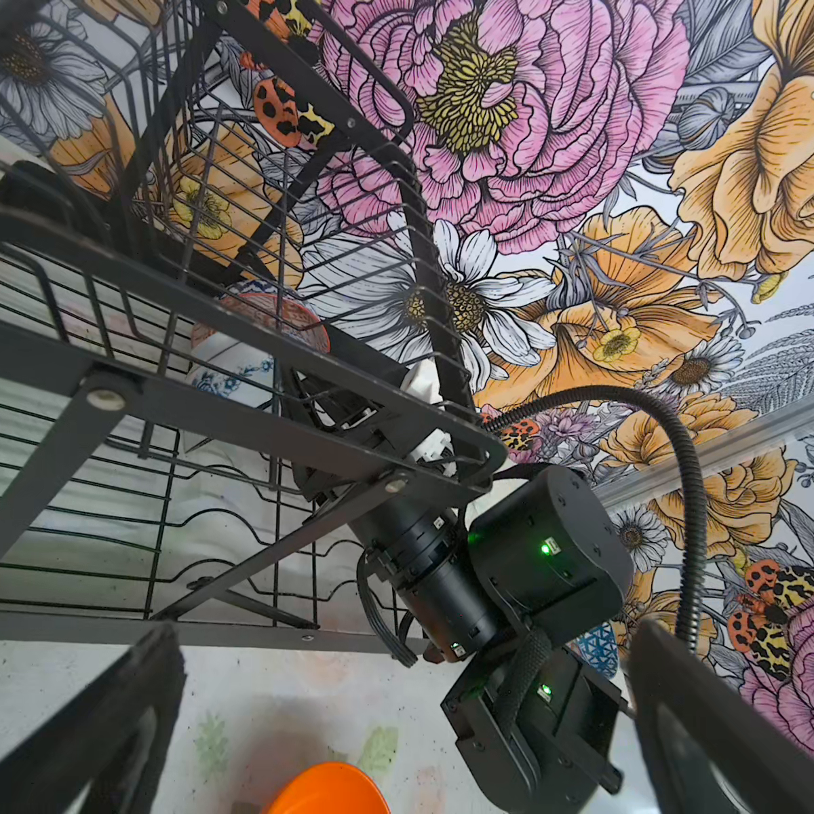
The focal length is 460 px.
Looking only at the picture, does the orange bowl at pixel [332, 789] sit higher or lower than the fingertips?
lower
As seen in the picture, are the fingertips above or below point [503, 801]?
above
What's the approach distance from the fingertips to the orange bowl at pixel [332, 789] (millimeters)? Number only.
91
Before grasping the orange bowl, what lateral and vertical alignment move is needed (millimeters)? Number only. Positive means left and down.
[50, 254]
